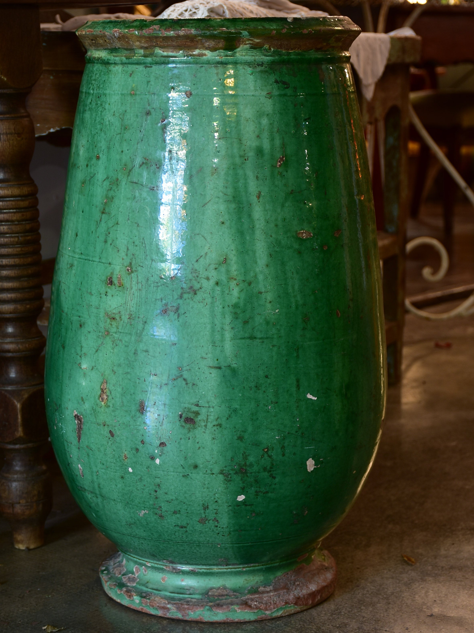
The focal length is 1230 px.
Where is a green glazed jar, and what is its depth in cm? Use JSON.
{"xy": [218, 309], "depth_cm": 149.3}
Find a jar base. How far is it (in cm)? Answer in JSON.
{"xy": [219, 587], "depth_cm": 161.3}
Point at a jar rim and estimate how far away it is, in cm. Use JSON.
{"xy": [222, 33], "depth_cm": 145.7}
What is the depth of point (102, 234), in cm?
153.7
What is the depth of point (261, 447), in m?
1.521
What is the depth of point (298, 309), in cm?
151.5
